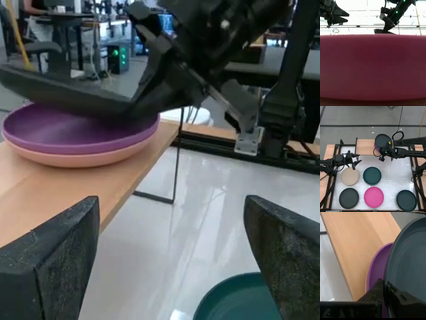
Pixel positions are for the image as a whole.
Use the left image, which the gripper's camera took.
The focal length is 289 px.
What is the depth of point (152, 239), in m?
0.435
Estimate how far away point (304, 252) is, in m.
0.070
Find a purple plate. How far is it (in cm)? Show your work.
Pixel: (82, 132)
Endpoints: (2, 124), (145, 139)
Apparent size = sqrt((145 - 2)^2 + (139 - 124)^2) = 144 px
True size ≈ 16.8 cm
Distance from the camera = focal length * true size / apparent size = 289 * 16.8 / 144 = 33.7 cm
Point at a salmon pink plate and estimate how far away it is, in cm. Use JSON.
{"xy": [76, 158], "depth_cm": 29.2}
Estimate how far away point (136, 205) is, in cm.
50.5
